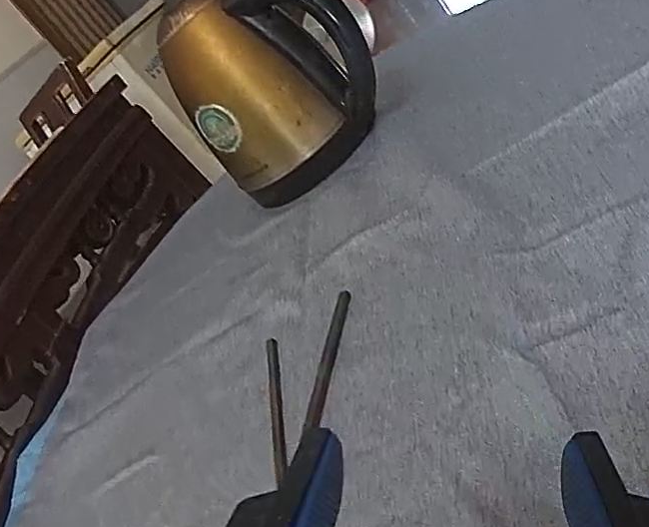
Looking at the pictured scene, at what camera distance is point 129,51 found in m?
1.778

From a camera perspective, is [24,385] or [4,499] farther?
[24,385]

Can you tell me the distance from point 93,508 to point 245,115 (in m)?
0.362

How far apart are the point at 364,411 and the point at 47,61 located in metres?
2.585

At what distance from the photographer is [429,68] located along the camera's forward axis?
0.596 m

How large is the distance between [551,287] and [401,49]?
0.493 m

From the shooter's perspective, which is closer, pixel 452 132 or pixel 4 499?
pixel 452 132

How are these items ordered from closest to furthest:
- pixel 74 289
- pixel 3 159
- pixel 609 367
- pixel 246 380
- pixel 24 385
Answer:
1. pixel 609 367
2. pixel 246 380
3. pixel 24 385
4. pixel 74 289
5. pixel 3 159

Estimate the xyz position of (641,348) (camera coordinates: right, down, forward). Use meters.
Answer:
(0.130, 0.035, 0.227)

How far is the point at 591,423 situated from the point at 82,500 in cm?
43.3

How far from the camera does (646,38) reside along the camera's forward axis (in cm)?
37.9

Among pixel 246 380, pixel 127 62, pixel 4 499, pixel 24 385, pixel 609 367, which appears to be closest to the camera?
pixel 609 367

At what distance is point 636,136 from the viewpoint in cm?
31.7

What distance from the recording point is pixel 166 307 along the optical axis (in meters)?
0.623

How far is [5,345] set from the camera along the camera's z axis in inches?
26.66

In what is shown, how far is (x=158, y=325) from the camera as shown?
1.992ft

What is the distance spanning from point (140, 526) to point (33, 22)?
263.4cm

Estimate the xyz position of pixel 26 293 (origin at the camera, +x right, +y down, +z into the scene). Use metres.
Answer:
(-0.393, 0.036, 0.734)

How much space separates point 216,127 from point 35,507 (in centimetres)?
40.7

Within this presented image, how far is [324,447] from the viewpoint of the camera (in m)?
0.112

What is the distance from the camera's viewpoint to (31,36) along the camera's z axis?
7.695 ft

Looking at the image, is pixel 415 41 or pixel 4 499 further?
pixel 415 41

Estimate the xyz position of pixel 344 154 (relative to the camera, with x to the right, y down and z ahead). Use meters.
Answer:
(0.017, -0.101, 0.563)
